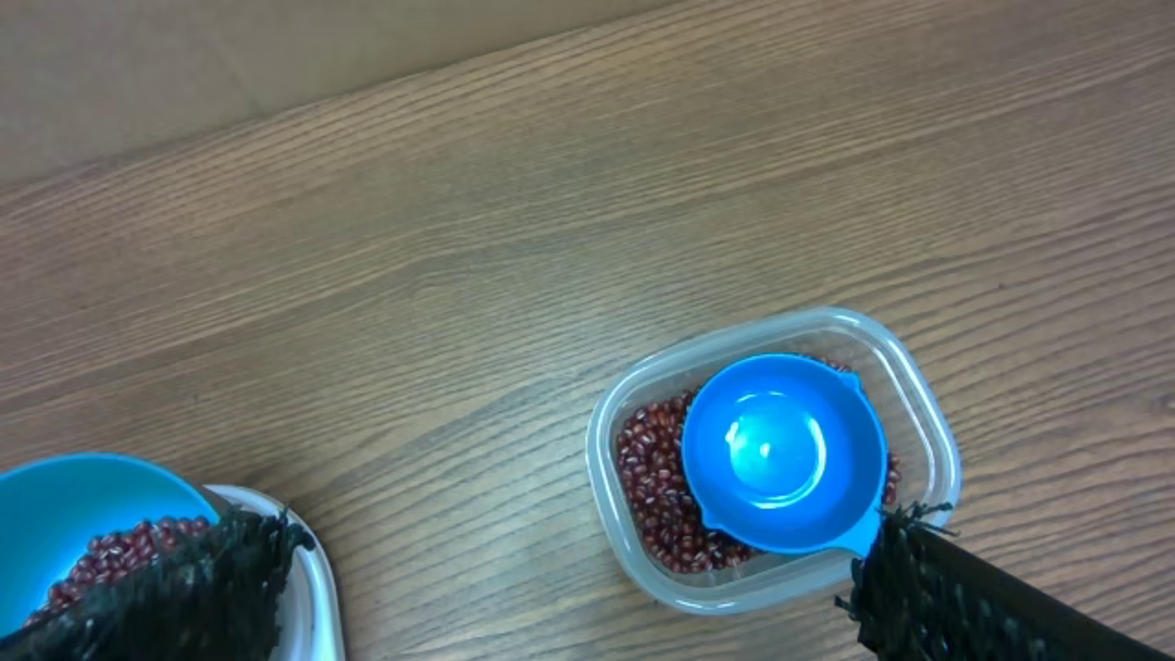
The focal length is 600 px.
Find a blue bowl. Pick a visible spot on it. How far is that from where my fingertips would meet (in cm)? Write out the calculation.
Where the fingertips would meet: pixel (581, 546), depth ≈ 9.5 cm
Blue bowl: pixel (784, 450), depth ≈ 29.2 cm
Forward = object depth − fingertip depth = 29.2 − 9.5 = 19.7 cm
Right of the fingertips ≈ 9.9 cm
Down from the fingertips ≈ 2.5 cm
Distance = √(forward² + right² + down²) = √(19.7² + 9.9² + 2.5²) = 22.2 cm
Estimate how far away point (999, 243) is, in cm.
37.7
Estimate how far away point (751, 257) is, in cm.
38.0
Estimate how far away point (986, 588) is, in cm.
6.9
